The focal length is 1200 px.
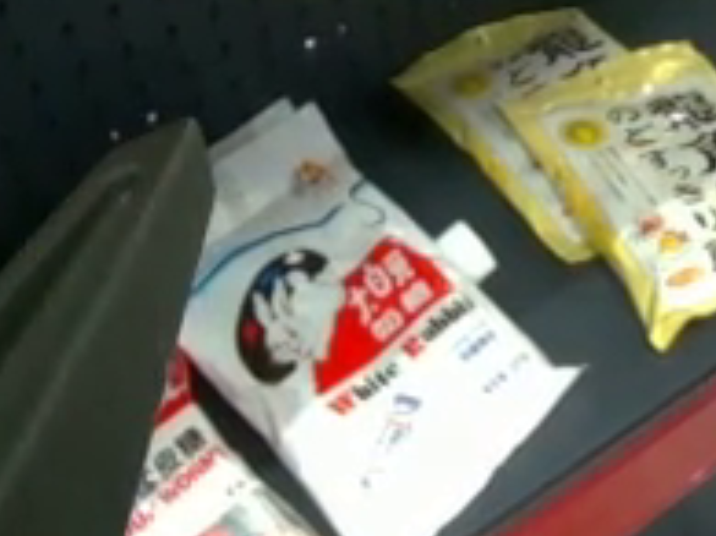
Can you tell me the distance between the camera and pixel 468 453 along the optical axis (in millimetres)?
553

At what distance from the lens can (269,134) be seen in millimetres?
635

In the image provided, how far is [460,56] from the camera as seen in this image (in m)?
0.737

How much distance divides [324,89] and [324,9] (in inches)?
2.10

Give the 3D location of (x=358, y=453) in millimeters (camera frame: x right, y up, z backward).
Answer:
(3, -83, -547)

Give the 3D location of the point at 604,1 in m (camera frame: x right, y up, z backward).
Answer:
(0.164, 0.176, -0.778)

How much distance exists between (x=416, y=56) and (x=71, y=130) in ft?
0.695

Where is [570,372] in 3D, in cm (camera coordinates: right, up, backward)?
(10.5, -5.2, -57.9)

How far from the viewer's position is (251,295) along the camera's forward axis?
1.923ft

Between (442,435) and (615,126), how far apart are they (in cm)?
21.5

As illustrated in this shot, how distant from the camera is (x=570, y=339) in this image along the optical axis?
59.9cm

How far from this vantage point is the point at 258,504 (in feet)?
1.760

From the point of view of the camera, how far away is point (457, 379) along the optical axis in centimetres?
56.5

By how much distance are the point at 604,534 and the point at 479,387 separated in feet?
0.303

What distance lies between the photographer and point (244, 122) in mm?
719

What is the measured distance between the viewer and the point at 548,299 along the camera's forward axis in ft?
2.022
